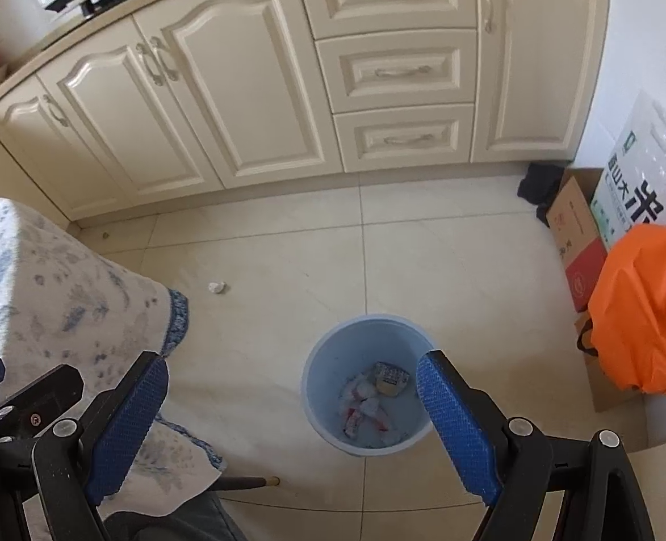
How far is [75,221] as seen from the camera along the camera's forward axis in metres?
1.250

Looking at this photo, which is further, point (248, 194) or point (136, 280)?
point (248, 194)

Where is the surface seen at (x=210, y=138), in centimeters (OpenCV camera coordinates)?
(-35.1, -38.8, 93.2)

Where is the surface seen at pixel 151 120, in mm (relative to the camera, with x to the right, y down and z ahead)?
(-519, -440, 857)

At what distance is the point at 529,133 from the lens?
889 mm

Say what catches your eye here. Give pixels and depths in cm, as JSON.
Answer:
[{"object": "bin", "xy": [326, 431], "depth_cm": 51.5}]

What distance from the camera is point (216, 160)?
100.8 cm

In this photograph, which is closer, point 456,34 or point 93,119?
point 456,34

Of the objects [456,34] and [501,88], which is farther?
[501,88]

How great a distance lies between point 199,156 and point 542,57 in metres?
1.047

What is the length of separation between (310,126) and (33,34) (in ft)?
4.715

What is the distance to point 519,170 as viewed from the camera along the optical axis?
1.047 m

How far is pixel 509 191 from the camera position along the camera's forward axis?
40.57 inches

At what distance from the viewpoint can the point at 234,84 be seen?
782 millimetres

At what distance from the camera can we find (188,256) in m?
1.095

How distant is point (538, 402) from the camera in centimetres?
69.6

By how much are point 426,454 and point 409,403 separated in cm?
12.8

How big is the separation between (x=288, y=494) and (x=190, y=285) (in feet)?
2.241
